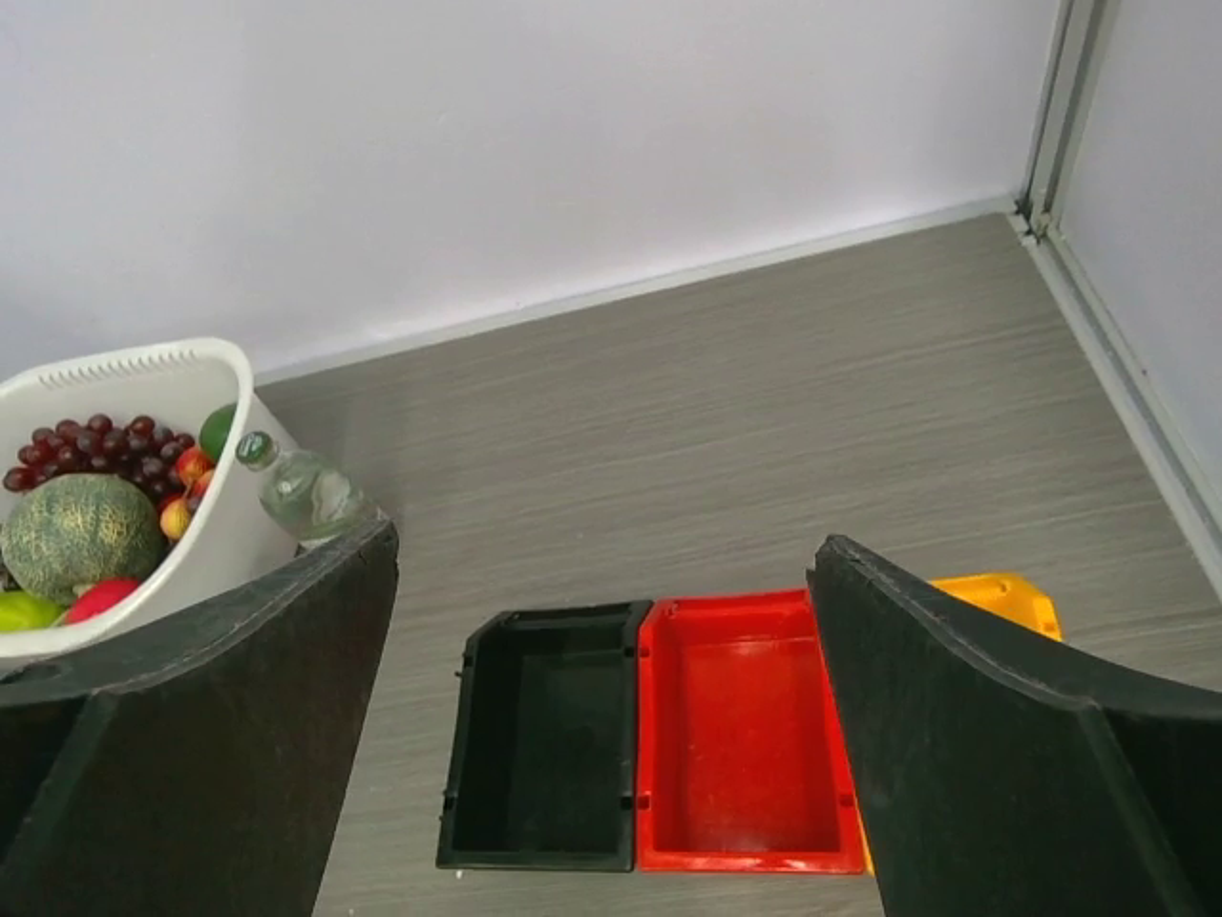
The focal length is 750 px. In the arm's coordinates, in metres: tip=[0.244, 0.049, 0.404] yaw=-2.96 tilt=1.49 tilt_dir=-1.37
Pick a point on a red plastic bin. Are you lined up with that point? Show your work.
Red plastic bin: at (745, 782)
Where the gripper would land if it went straight down: (784, 840)
Gap right in the picture ≈ -0.020 m
Gap up in the picture ≈ 0.034 m
Picture right, in the arm's axes = (cos(yaw), sin(yaw)) = (cos(-2.96), sin(-2.96)) = (-0.984, -0.181)
Picture up, in the arm's axes = (-sin(yaw), cos(yaw)) = (0.181, -0.984)
Move = gap right × picture right + gap up × picture up = -0.020 × (-0.984, -0.181) + 0.034 × (0.181, -0.984) = (0.026, -0.030) m
Goal = tip + move = (0.244, 0.049) + (0.026, -0.030) = (0.270, 0.019) m
Length of the move = √(0.026² + (-0.030)²) = 0.040 m
Lined up (within 0.02 m)? 0.040 ≥ 0.02, so no
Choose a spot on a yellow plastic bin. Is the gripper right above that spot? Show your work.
Yellow plastic bin: at (1007, 597)
Where the gripper would land if it went straight down: (784, 840)
Gap right in the picture ≈ 0.156 m
Gap up in the picture ≈ 0.122 m
Picture right, in the arm's axes = (cos(yaw), sin(yaw)) = (cos(-2.96), sin(-2.96)) = (-0.984, -0.181)
Picture up, in the arm's axes = (-sin(yaw), cos(yaw)) = (0.181, -0.984)
Move = gap right × picture right + gap up × picture up = 0.156 × (-0.984, -0.181) + 0.122 × (0.181, -0.984) = (-0.131, -0.148) m
Goal = tip + move = (0.244, 0.049) + (-0.131, -0.148) = (0.113, -0.099) m
Length of the move = √((-0.131)² + (-0.148)²) = 0.198 m
Lined up (within 0.02 m)? 0.198 ≥ 0.02, so no
